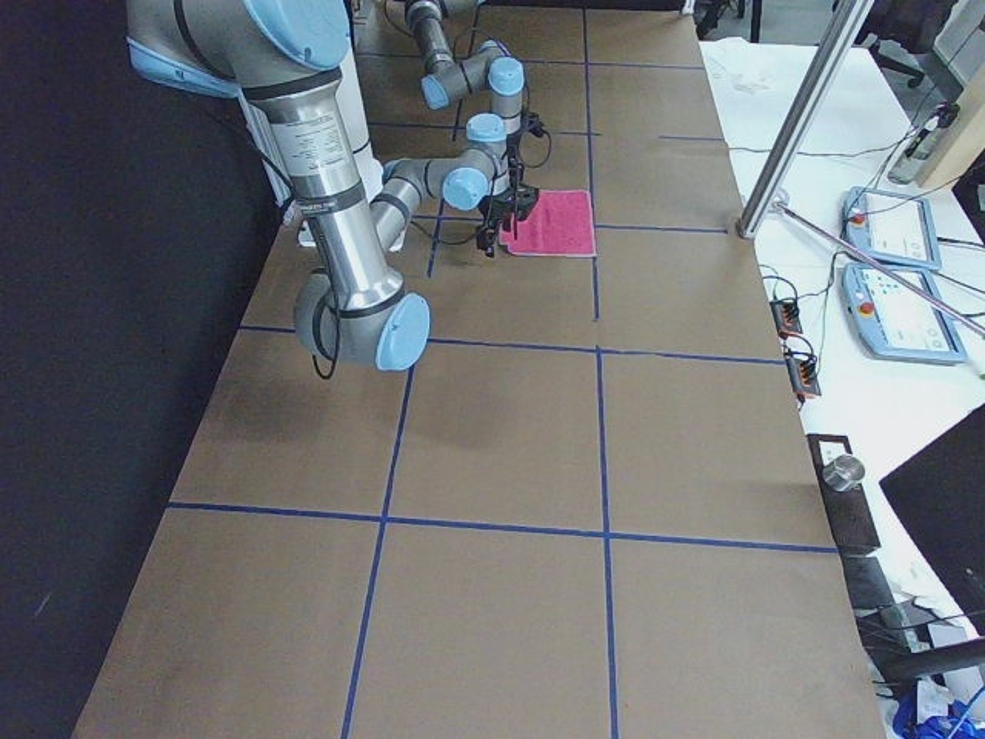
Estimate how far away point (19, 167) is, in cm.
73.6
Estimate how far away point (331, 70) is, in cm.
63.6
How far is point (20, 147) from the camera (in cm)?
73.7
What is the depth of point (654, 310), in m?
1.303
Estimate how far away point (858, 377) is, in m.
1.317
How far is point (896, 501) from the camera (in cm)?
98.9
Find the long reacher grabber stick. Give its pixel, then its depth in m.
(931, 300), 1.424 m
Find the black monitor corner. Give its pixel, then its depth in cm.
(938, 493), 89.0 cm
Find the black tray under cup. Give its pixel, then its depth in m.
(853, 524), 1.055 m
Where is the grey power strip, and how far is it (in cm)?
(908, 163), 166.8 cm
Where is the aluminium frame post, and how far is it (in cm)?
(842, 25), 102.4 cm
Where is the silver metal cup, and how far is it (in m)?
(844, 471), 1.084 m
